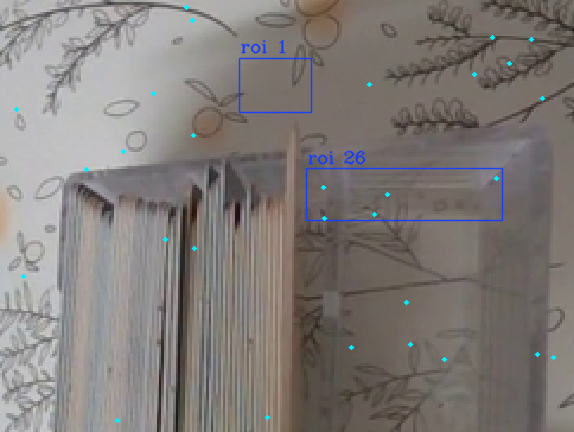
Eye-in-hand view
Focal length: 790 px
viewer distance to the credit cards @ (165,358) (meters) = 0.130
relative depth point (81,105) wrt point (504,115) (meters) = 0.050
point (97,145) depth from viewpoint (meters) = 0.220
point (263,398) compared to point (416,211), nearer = point (263,398)
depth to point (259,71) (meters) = 0.202
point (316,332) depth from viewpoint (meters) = 0.185
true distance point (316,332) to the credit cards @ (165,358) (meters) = 0.061
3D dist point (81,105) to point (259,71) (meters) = 0.057
